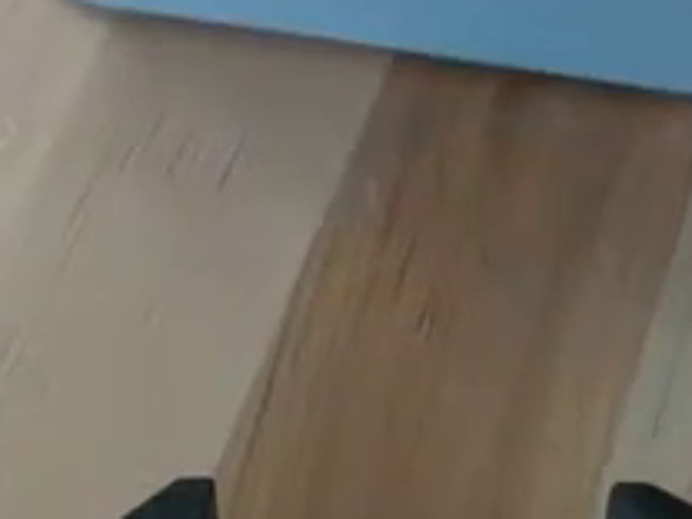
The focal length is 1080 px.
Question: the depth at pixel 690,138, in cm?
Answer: 14.1

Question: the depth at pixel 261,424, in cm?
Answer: 13.3

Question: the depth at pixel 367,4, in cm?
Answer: 14.4

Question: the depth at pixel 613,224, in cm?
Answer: 13.7

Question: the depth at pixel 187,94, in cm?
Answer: 16.0

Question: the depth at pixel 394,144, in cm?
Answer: 14.9

